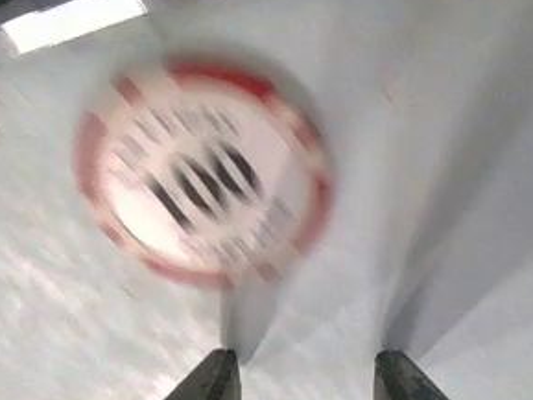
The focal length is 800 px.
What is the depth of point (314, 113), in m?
0.121
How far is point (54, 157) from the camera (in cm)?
12.8
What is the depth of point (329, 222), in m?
0.133
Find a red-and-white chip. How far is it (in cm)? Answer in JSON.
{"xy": [205, 177], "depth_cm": 12.9}
